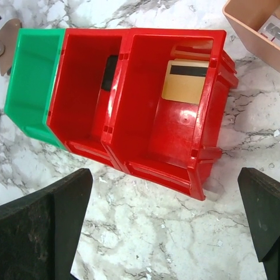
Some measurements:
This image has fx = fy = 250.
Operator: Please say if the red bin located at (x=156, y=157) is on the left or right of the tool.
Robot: left
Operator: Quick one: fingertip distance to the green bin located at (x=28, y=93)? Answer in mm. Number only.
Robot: 396
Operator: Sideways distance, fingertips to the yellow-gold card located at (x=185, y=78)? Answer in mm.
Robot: 20 to the right
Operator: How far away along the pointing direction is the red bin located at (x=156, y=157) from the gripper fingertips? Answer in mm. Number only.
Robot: 132
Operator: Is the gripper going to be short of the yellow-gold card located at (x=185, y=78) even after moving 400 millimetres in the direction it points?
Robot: no
